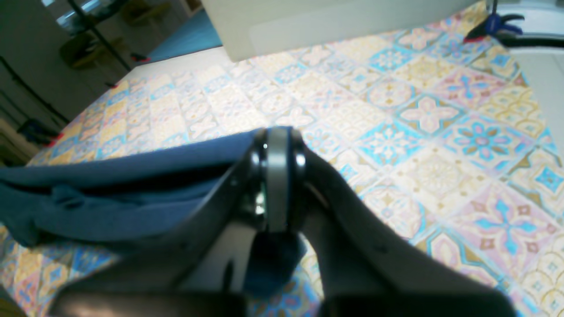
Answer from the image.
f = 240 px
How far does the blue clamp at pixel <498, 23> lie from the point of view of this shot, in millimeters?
473

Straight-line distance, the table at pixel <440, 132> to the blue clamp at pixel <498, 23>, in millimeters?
316

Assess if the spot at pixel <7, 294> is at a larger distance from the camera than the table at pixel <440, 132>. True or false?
true

